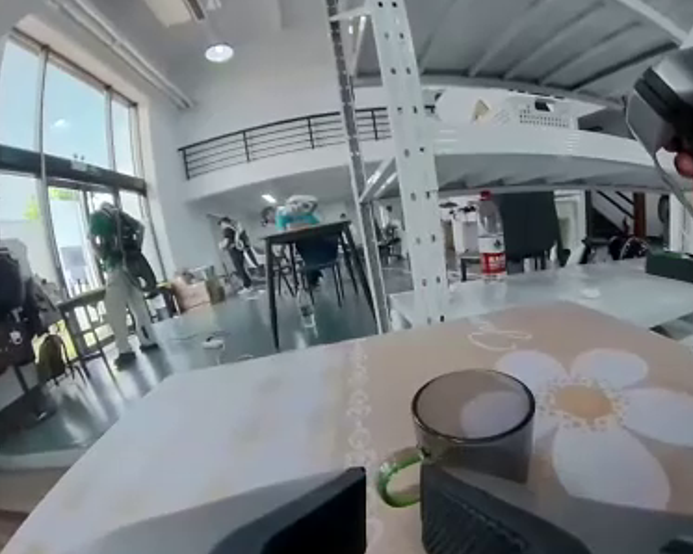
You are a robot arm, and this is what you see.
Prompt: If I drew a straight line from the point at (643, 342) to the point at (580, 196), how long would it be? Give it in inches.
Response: ~156.8 inches.

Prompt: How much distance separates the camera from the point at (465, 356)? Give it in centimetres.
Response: ~25.1 centimetres.

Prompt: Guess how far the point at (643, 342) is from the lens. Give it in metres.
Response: ~0.178 metres.

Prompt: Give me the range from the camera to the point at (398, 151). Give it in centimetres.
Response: ~37.6 centimetres.

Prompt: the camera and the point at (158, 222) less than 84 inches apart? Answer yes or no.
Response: No.

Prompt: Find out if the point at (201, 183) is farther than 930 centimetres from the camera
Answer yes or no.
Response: No.

